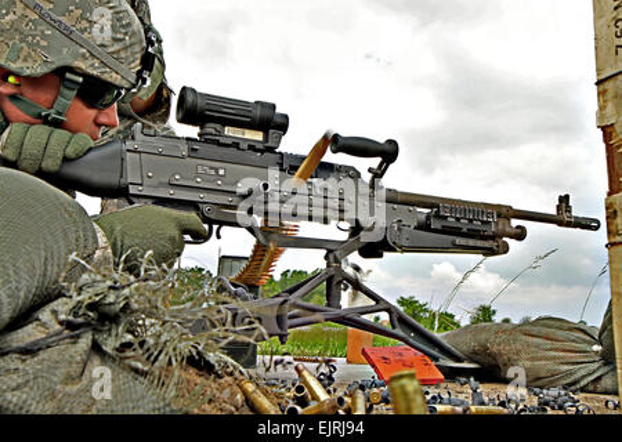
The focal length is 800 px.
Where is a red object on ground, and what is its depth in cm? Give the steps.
Location: (401, 363)
Endpoints: (362, 352), (444, 376)
Apparent span = √((444 - 362)² + (376 - 352)²) = 85 px
Actual span ≈ 14.4 cm
Distance from the camera = focal length · actual span / apparent span = 800 · 14.4 / 85 = 135.5 cm
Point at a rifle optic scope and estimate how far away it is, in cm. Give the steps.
Location: (228, 112)
Endpoints: (177, 104), (288, 120)
Apparent span = √((288 - 177)² + (120 - 104)²) = 112 px
Actual span ≈ 19.8 cm
Distance from the camera = focal length · actual span / apparent span = 800 · 19.8 / 112 = 141.4 cm
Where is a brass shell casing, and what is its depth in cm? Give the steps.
Location: (257, 398)
Endpoints: (239, 381), (281, 413)
Apparent span = √((281 - 239)² + (413 - 381)²) = 53 px
Actual span ≈ 5.7 cm
Distance from the camera = focal length · actual span / apparent span = 800 · 5.7 / 53 = 86.0 cm
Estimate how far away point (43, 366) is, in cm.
77.9
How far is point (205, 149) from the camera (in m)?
1.448
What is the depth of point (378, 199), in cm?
159.0
